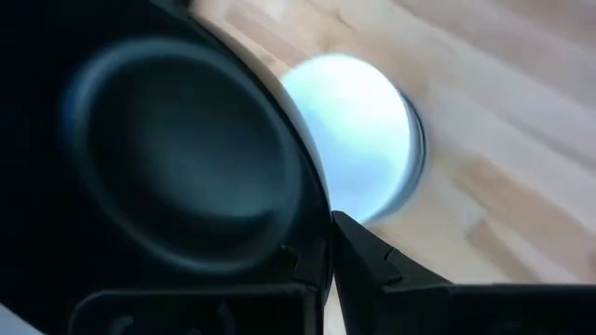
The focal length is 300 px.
Is the gap between the camera and the black bowl seen at (x=178, y=150) smaller than 80 mm? True or false? false
How far into the scene is pixel (x=453, y=190), counting from the camera? No need to be exact. 345 mm
Work out how far pixel (x=408, y=88) is from the camera's viewpoint. No need to be exact. 354 mm
From where this photo was taken, how far away is pixel (x=234, y=96)? No need to be exact. 127 mm
Which sits closer to the camera, pixel (x=452, y=228) or pixel (x=3, y=201), in this frame? pixel (x=3, y=201)
Given 200 mm, is pixel (x=21, y=311) nearer the camera than that? True or false? true
Depth estimate for pixel (x=196, y=38), please. No need to be exact. 116 mm
Distance, pixel (x=234, y=96) to the black bowl seen at (x=178, y=150)? No need to be exact. 40 mm
